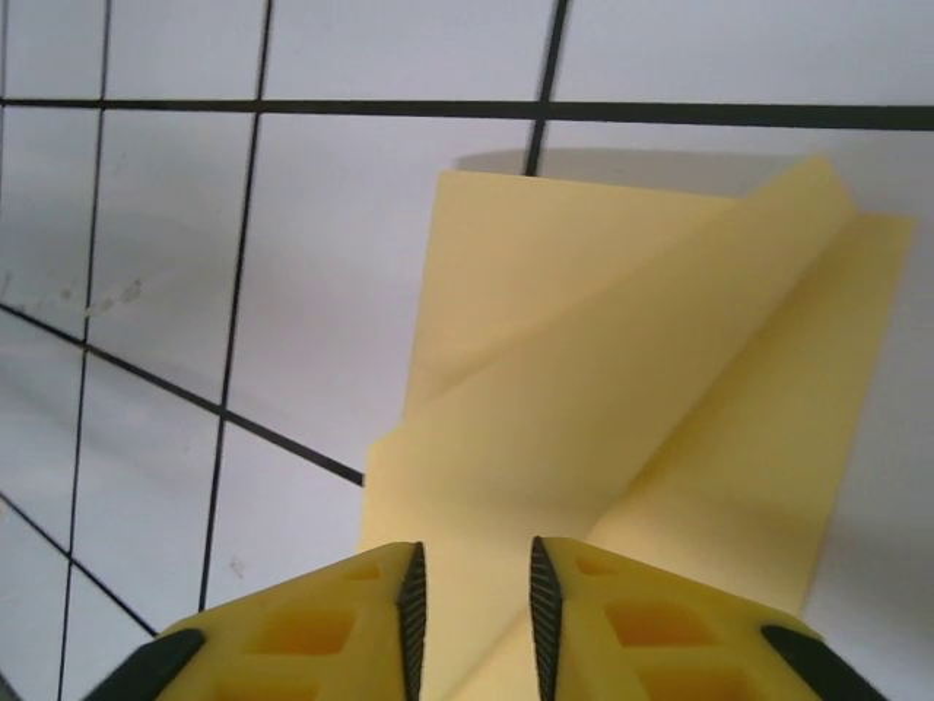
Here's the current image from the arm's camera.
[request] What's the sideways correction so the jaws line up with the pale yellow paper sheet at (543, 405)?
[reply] Right by 1.5cm.
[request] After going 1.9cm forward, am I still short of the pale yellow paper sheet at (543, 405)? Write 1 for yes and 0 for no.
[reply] 1
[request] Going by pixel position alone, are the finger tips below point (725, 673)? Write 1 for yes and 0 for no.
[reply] 0.
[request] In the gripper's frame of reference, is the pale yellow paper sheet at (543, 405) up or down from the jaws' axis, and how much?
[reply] Up by 0.7cm.
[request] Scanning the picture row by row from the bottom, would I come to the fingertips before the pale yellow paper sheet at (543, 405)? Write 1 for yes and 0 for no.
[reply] 1.
